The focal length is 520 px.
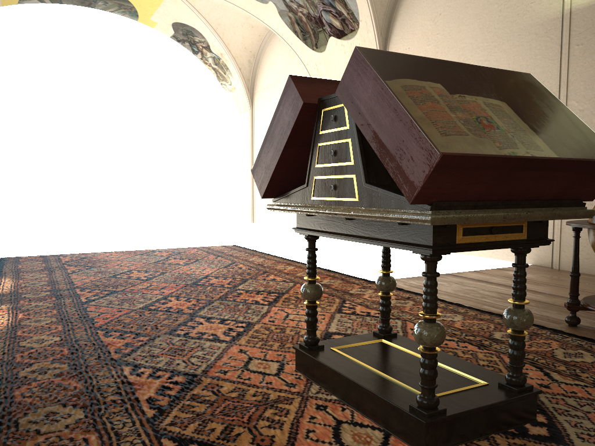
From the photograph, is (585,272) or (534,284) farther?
(585,272)

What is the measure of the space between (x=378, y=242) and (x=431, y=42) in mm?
9320

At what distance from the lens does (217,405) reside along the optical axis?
9.88 ft

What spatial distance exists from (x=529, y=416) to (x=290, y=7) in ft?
41.9

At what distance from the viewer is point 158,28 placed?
1858 centimetres

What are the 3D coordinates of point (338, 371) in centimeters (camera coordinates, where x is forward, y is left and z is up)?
(309, -25, -83)

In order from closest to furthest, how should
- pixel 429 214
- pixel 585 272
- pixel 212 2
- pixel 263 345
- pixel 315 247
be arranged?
pixel 429 214 < pixel 315 247 < pixel 263 345 < pixel 585 272 < pixel 212 2

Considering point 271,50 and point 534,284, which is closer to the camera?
point 534,284

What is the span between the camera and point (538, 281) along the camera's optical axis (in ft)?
23.6

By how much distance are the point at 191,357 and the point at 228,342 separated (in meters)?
0.44

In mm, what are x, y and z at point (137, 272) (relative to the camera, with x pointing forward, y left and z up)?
(7851, 2439, -591)

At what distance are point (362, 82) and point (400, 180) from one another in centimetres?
54

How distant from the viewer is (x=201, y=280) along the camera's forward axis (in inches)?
282

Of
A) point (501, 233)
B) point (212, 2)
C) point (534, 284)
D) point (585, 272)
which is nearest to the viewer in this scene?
point (501, 233)

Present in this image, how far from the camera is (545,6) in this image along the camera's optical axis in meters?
8.42

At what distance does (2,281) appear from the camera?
7.08 meters

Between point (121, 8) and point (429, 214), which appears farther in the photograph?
point (121, 8)

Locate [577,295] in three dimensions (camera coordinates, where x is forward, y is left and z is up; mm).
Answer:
(4813, -2614, -585)

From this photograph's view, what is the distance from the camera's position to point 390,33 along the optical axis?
1191 cm

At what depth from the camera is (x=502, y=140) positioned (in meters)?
2.27

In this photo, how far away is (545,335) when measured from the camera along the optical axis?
14.6 feet

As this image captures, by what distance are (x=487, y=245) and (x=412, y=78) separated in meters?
0.88

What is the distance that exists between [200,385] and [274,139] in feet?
5.43
